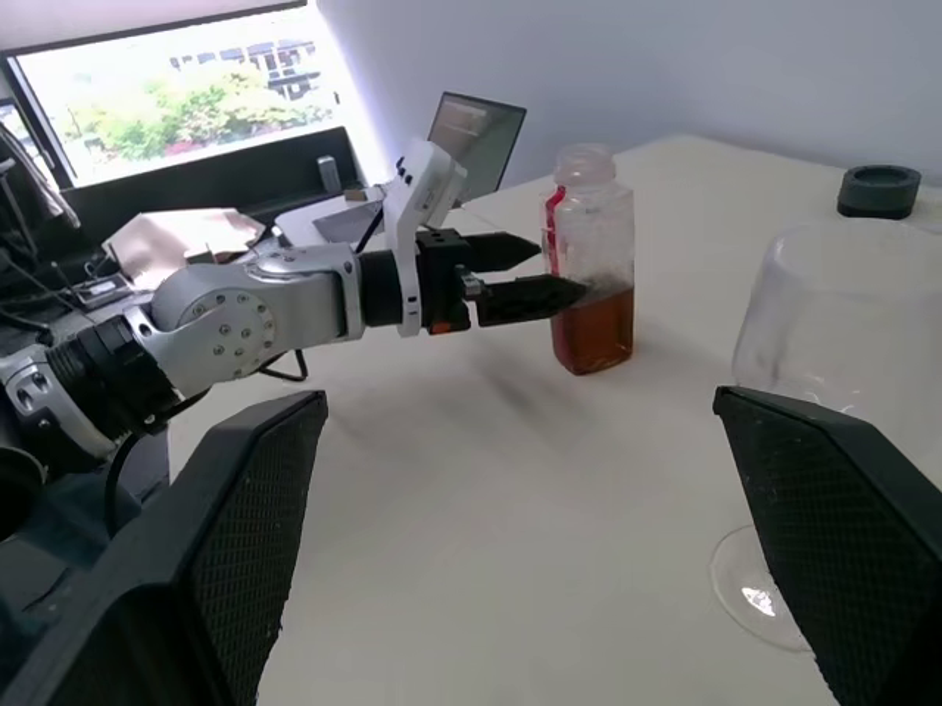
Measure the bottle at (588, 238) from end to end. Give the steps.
Physical size ≈ 15.8 cm
Opposite edges: (588, 144), (588, 372)
Size in pixels = 372 - 144 = 228 px
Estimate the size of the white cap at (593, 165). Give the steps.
Physical size ≈ 3.4 cm
Opposite edges: (557, 165), (614, 165)
Size in pixels = 614 - 557 = 57 px
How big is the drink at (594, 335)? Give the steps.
Physical size ≈ 5.8 cm
Opposite edges: (554, 349), (632, 323)
Size in pixels = sqrt((632 - 554)^2 + (349 - 323)^2) = 82 px
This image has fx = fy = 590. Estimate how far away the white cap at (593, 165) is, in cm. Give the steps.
Distance = focal length * physical size / size in pixels = 590 * 3.4 / 57 = 35.2 cm
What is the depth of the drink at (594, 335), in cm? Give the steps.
Distance = focal length * physical size / size in pixels = 590 * 5.8 / 82 = 41.7 cm
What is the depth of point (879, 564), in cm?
6.4
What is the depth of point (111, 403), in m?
0.311
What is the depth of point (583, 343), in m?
0.408
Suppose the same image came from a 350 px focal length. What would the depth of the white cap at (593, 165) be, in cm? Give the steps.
Distance = focal length * physical size / size in pixels = 350 * 3.4 / 57 = 20.9 cm
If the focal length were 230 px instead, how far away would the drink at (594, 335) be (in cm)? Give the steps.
Distance = focal length * physical size / size in pixels = 230 * 5.8 / 82 = 16.3 cm
